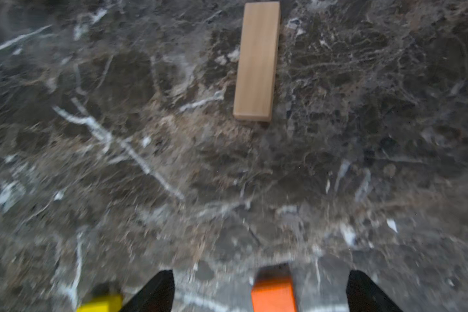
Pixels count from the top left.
the loose tan bar seen at <257, 60> distance along gripper axis	12.4 centimeters.
L/R offset from the jaws to the loose tan bar seen at <257, 60>	Left 0.3 centimeters.
the orange bar seen at <274, 310> offset from the fingertips along pointing direction	2.6 centimeters.
the orange bar seen at <274, 310> lateral displacement relative to the gripper	Right 1.0 centimeters.
